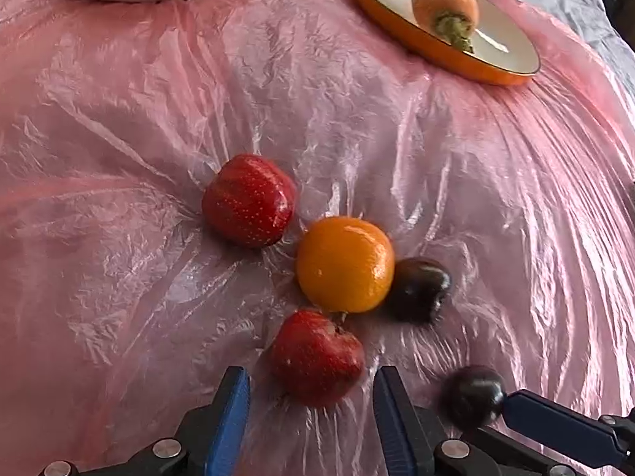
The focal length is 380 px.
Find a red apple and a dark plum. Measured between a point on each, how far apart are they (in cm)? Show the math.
Red apple: pixel (314, 355), depth ≈ 12.1 cm
Dark plum: pixel (418, 287), depth ≈ 14.3 cm
Difference in the image plane ≈ 4.7 cm
Depth difference = 14.3 - 12.1 = 2.2 cm
Total distance = √(difference in the image plane² + depth difference²) = √(4.7² + 2.2²) = 5.2 cm
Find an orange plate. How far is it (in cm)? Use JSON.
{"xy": [489, 69], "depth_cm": 20.9}
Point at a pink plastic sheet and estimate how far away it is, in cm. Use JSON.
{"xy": [62, 173], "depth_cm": 11.6}
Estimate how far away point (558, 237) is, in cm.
17.7
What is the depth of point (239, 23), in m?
0.174
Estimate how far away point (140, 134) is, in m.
0.133
